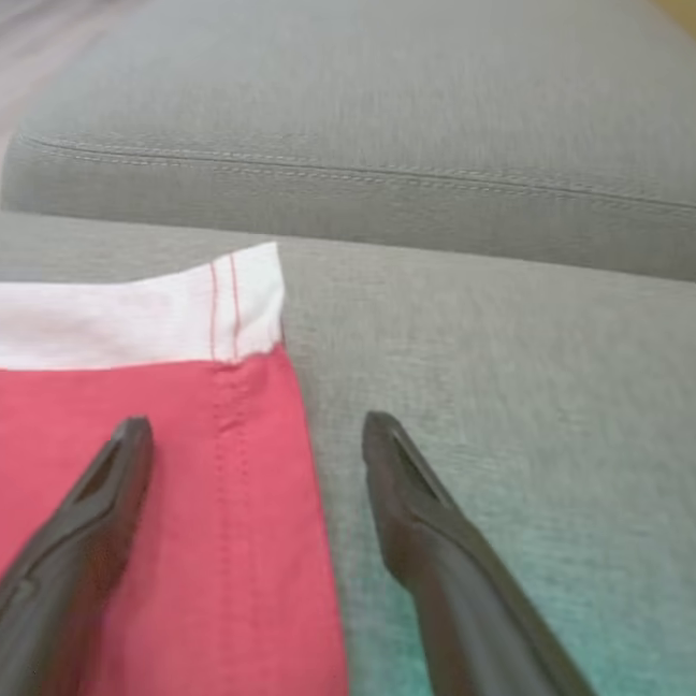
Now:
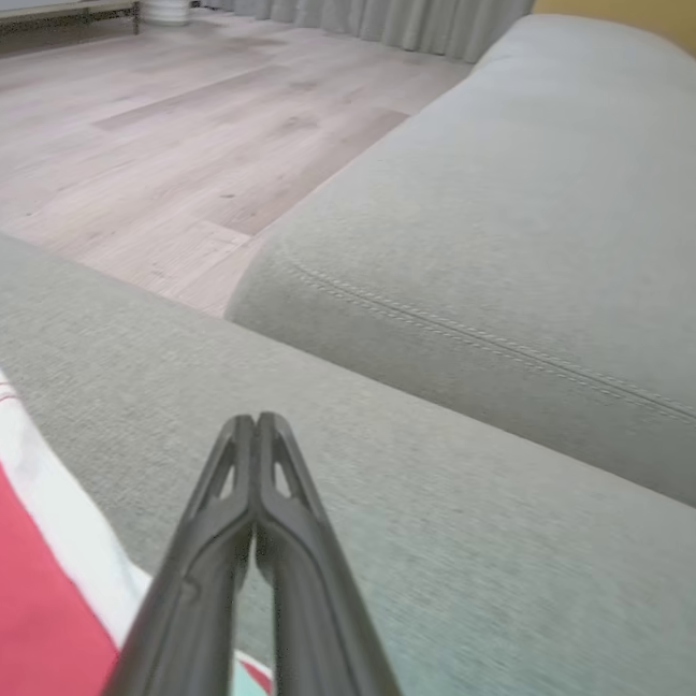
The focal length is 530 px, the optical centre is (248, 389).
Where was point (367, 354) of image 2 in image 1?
[133, 214]
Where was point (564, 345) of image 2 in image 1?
[318, 143]
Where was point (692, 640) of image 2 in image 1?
[370, 341]
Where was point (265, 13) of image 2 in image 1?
out of view
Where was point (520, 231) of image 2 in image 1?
[266, 46]
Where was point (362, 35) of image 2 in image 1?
out of view
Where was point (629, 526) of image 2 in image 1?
[327, 263]
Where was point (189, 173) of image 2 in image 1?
out of view
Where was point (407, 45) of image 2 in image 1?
out of view
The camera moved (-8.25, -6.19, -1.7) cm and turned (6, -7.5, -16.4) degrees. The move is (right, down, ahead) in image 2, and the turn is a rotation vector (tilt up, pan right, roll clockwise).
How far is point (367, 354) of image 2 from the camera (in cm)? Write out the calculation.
Same point in image 1: (133, 214)
Lens distortion: small
Without the rotation = (133, 214) rotated by (-6, 7.5, 16.4) degrees = (249, 261)
Parallax in x = 249 − 367 = -118 px
Pixels from centre = 249 − 248 = 1 px
Depth = (focal length × move right − pixels from centre × move ahead) ÷ parallax = (530 × (-8.25) − 1 × (-1.7)) ÷ (-118) = (-4372.5 − (-1.7)) ÷ (-118) = -4370.8 ÷ (-118) = 37.0 cm
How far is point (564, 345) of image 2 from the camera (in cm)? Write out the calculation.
Same point in image 1: (318, 143)
Lens distortion: small
Without the rotation = (318, 143) rotated by (-6, 7.5, 16.4) degrees = (444, 239)
Parallax in x = 444 − 564 = -120 px
Pixels from centre = 444 − 248 = 196 px
Depth = (focal length × move right − pixels from centre × move ahead) ÷ parallax = (530 × (-8.25) − 196 × (-1.7)) ÷ (-120) = (-4372.5 − (-333.2)) ÷ (-120) = -4039.3 ÷ (-120) = 33.7 cm
